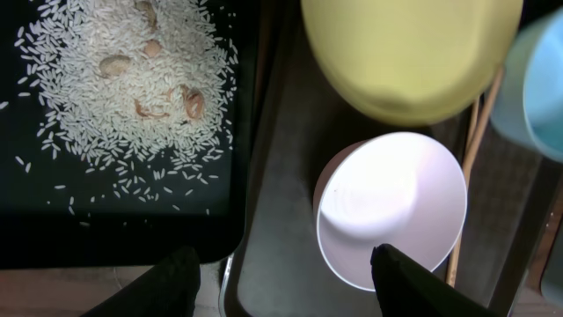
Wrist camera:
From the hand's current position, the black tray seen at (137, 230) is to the left.
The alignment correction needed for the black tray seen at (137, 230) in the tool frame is 0.11m to the left and 0.07m down.
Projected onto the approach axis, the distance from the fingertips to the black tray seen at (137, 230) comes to 0.09m.
